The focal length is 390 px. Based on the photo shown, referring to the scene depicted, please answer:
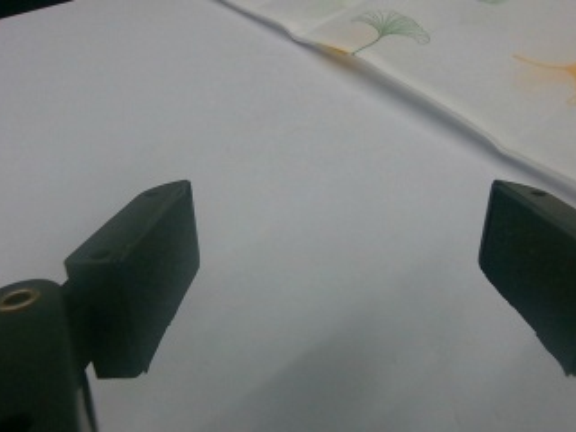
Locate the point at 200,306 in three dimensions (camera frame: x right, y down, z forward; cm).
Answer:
(-3.2, 3.4, 14.7)

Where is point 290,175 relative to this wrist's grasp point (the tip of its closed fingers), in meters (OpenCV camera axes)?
(-0.011, -0.015, 0.082)

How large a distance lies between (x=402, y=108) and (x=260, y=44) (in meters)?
0.128

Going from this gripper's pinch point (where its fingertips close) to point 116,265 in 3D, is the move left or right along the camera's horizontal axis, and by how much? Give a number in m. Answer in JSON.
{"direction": "left", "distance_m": 0.043}

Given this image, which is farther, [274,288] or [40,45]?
[40,45]

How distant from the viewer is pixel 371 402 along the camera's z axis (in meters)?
0.117

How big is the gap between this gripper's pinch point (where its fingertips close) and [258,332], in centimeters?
5.9

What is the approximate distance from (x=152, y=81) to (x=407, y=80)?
163 mm

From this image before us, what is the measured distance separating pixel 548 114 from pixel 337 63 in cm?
13.1

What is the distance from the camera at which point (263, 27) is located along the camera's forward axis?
305 millimetres

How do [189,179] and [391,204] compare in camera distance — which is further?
[189,179]

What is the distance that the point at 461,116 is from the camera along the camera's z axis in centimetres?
19.3

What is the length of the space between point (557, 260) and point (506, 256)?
1.6 cm

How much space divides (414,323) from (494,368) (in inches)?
1.09

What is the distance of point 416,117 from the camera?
0.212m

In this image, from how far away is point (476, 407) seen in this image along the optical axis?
113 mm

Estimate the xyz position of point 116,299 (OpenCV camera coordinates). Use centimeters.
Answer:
(-3.1, 1.5, 7.3)

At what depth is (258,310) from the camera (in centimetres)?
14.3

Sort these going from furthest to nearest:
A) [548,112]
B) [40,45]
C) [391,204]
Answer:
[40,45], [548,112], [391,204]

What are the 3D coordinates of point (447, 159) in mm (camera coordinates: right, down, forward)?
(79, -28, 187)

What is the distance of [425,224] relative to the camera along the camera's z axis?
0.162m

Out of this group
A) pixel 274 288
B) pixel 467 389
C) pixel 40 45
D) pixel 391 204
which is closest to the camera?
pixel 467 389

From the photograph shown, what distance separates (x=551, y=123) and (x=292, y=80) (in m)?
0.150

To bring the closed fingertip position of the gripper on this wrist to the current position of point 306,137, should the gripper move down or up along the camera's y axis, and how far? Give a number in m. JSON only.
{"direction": "up", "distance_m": 0.037}

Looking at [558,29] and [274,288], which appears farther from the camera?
[558,29]

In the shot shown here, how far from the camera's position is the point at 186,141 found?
215mm

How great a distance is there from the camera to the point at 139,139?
0.723 ft
